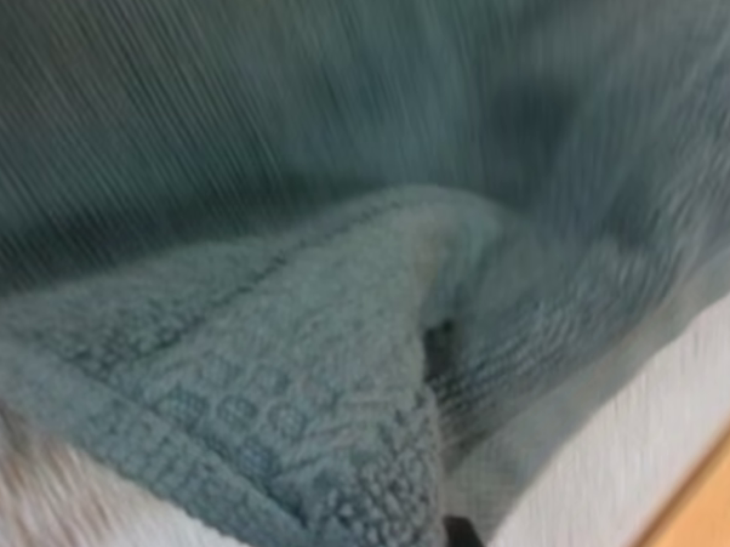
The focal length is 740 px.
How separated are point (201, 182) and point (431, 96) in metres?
0.05

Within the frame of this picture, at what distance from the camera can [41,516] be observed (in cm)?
13.4

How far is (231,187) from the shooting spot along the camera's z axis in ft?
0.37

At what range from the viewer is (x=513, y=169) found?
14.5 centimetres

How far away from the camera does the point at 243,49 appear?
11.2 centimetres

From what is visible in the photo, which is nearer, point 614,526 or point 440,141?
point 440,141

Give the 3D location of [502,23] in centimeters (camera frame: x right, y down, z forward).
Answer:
(2.6, -4.6, 13.9)

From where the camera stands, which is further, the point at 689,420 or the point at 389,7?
the point at 689,420

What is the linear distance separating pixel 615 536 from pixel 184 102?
0.23 meters

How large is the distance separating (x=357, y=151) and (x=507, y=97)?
0.04 metres

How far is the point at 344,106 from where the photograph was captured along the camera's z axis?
0.12 m

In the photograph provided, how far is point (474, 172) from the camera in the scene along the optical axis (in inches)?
5.55

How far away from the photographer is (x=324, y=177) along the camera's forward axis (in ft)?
0.40

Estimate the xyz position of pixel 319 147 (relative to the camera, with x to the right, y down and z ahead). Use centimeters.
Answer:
(-0.7, -2.1, 12.1)

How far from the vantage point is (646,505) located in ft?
0.90

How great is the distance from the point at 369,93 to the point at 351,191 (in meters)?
0.02

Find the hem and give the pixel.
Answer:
(241, 499)

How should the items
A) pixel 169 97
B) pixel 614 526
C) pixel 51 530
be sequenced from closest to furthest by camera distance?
pixel 169 97 → pixel 51 530 → pixel 614 526
